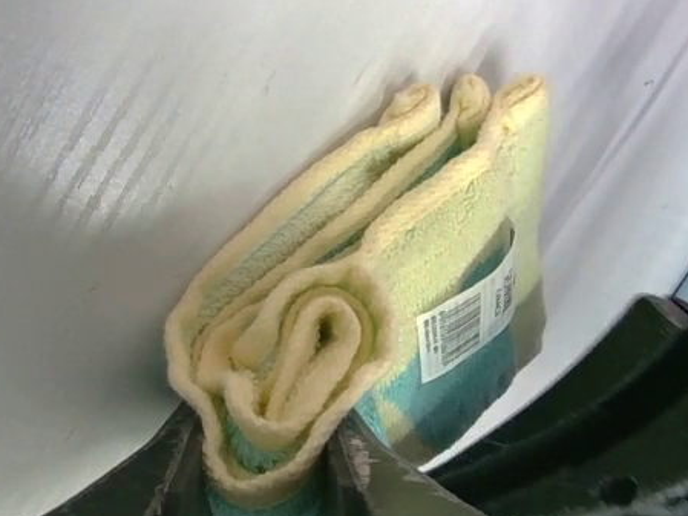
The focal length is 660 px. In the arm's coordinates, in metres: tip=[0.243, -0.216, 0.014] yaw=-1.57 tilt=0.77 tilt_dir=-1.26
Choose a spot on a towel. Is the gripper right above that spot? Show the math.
Towel: pixel (342, 316)
Going straight down, the gripper lands at: (233, 377)
Offset right in the image ≈ 0.007 m
Offset up in the image ≈ 0.028 m
Image right, in the arm's axes = (cos(yaw), sin(yaw)) = (cos(-1.57), sin(-1.57)) = (0.001, -1.000)
Image up, in the arm's axes = (-sin(yaw), cos(yaw)) = (1.000, 0.001)
Move = offset right × image right + offset up × image up = 0.007 × (0.001, -1.000) + 0.028 × (1.000, 0.001) = (0.028, -0.007) m
Goal = tip + move = (0.243, -0.216) + (0.028, -0.007) = (0.271, -0.223) m
Distance to move = √(0.028² + (-0.007)²) = 0.029 m
Lined up (within 0.02 m)? 0.029 ≥ 0.02, so no
